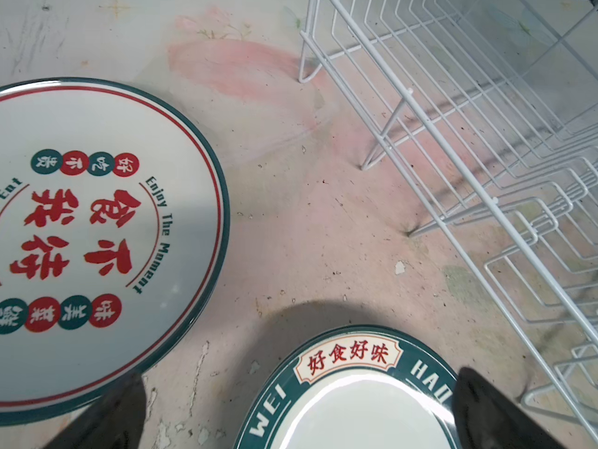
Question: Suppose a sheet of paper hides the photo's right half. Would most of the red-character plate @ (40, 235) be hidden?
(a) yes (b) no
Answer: b

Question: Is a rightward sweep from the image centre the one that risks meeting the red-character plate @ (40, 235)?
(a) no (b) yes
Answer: a

